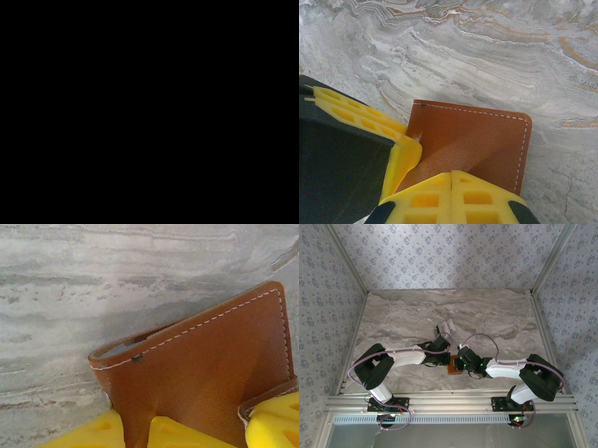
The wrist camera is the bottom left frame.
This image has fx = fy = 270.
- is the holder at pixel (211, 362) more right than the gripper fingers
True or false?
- True.
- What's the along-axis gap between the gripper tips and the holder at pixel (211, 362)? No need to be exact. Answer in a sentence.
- Looking down the gripper's axis, the fingertips are behind the holder at pixel (211, 362) by 1 centimetre.
